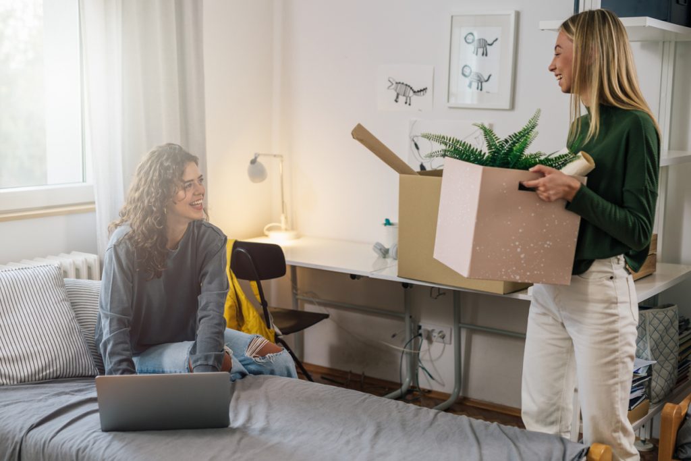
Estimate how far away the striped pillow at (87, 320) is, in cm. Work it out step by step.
Edges: (94, 280), (98, 374)
Physical span ~ 31.6 cm
Span in pixels = sqrt((98 - 94)**2 + (374 - 280)**2) = 94 px
Focal length ~ 750 px
Distance from the camera = focal length * physical span / span in pixels = 750 * 31.6 / 94 = 252.1 cm
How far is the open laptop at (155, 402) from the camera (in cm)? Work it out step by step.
Edges: (97, 403), (231, 399)
Physical span ~ 33.5 cm
Span in pixels = sqrt((231 - 97)**2 + (403 - 399)**2) = 134 px
Distance from the camera = focal length * physical span / span in pixels = 750 * 33.5 / 134 = 187.5 cm
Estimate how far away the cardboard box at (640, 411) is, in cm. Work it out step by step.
Edges: (628, 419), (650, 403)
Physical span ~ 9.1 cm
Span in pixels = sqrt((650 - 628)**2 + (419 - 403)**2) = 27 px
Distance from the camera = focal length * physical span / span in pixels = 750 * 9.1 / 27 = 252.8 cm
